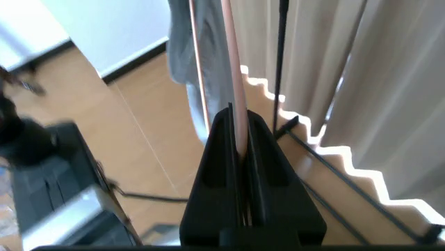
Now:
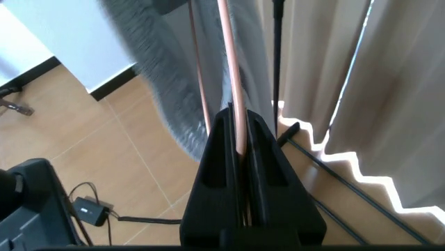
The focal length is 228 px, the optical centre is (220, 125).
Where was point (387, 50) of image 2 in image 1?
[380, 48]
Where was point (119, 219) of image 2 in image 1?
[124, 195]
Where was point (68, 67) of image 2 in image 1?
[82, 50]
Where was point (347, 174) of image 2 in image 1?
[340, 167]
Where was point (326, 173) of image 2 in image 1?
[321, 165]
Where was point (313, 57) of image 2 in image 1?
[315, 52]
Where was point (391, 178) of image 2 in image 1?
[380, 172]
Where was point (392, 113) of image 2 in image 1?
[383, 108]
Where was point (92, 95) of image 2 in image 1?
[103, 79]
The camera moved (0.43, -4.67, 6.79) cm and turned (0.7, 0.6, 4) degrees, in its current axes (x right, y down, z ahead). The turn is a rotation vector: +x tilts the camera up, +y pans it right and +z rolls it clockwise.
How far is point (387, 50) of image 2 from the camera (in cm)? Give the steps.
In image 1: (380, 48)
Lens distortion: small
With the camera's turn undone = (380, 48) rotated by (-0.7, -0.6, -4) degrees = (370, 41)
Shift in x = 370 - 387 = -17 px
Pixels from centre = 370 - 220 = 150 px
Depth = (focal length * move right - pixels from centre * move ahead) / shift = (228 * 0.43 - 150 * 6.79) / (-17) = (98.04 - 1018.5) / (-17) = -920.46 / (-17) = 54.1 cm
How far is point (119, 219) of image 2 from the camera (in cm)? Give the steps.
In image 1: (124, 195)
Lens distortion: small
With the camera's turn undone = (124, 195) rotated by (-0.7, -0.6, -4) degrees = (126, 205)
Shift in y = 205 - 219 = -14 px
Pixels from centre = 205 - 125 = 80 px
Depth = (focal length * move down - pixels from centre * move ahead) / shift = (228 * (-4.67) - 80 * 6.79) / (-14) = (-1064.76 - 543.2) / (-14) = -1607.96 / (-14) = 114.9 cm
